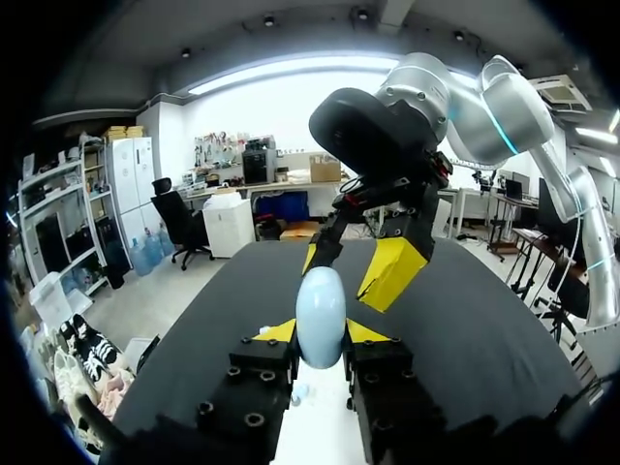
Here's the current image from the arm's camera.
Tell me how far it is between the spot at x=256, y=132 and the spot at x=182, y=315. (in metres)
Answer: 3.085
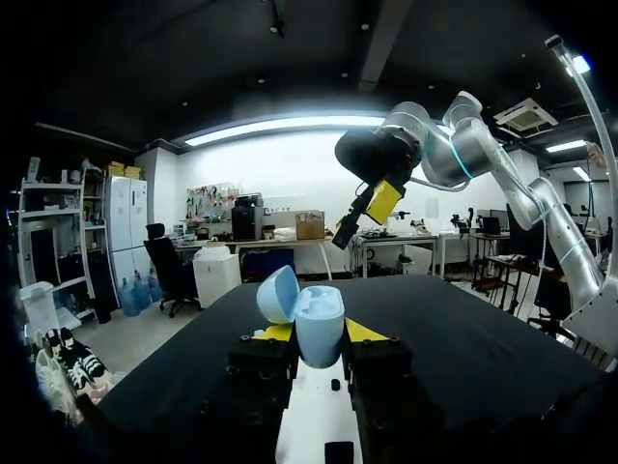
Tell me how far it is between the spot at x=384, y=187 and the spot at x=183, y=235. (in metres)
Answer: 3.592
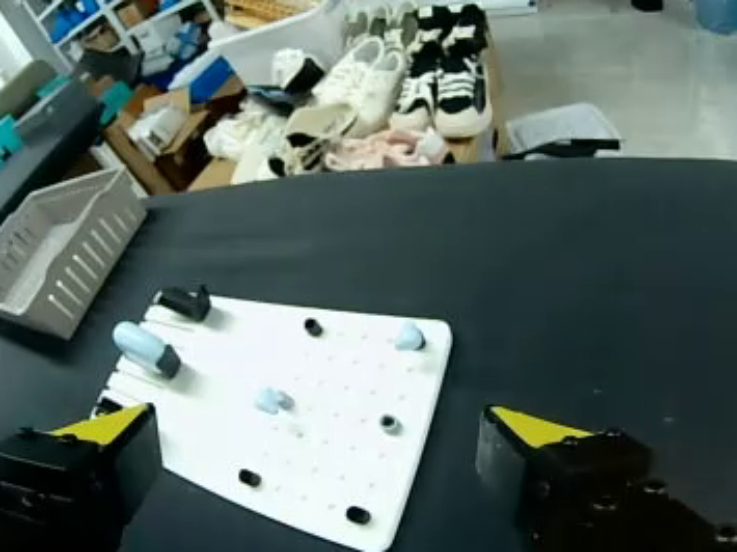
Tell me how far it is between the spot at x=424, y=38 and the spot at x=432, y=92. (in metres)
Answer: 0.306
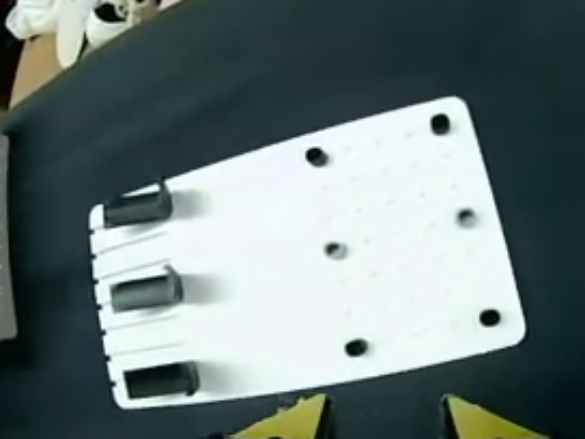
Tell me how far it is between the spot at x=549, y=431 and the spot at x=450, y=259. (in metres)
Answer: 0.127
